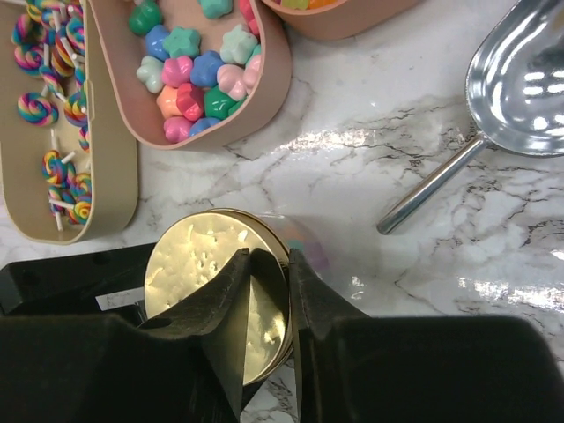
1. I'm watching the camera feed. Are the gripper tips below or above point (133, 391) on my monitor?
above
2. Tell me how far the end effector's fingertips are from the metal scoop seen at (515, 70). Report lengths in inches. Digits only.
5.2
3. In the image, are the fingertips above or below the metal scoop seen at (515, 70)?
below
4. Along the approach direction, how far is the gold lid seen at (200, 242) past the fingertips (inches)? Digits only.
0.5
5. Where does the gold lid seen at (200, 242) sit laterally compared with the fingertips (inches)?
1.3 left
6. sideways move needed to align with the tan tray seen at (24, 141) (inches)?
7.7 left
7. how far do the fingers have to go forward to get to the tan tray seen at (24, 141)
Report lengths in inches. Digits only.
5.4
